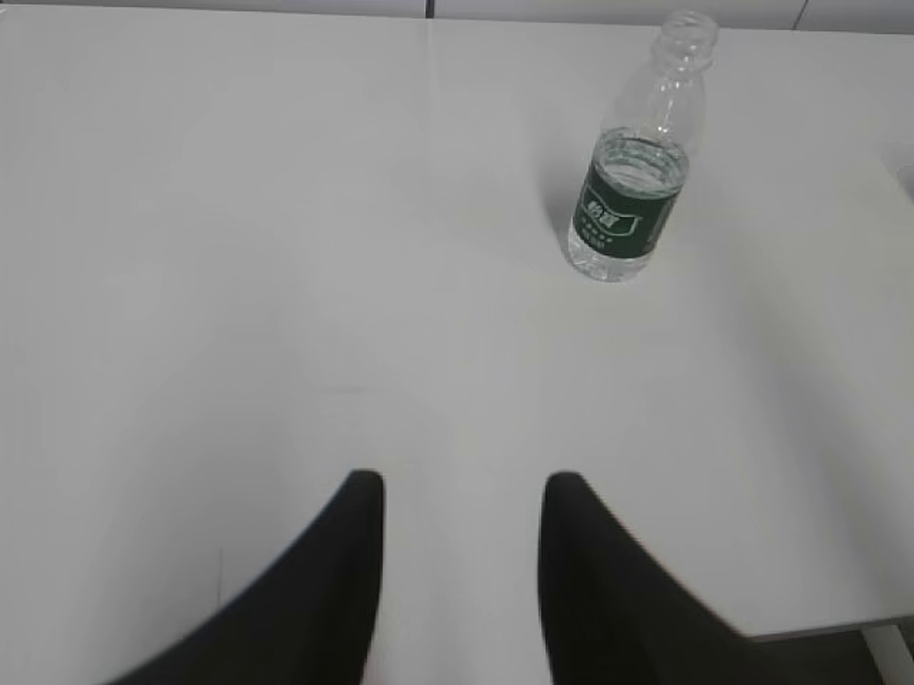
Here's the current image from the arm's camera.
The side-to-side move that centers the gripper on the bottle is 101 millimetres to the right.
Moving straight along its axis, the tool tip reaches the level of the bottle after 314 millimetres.
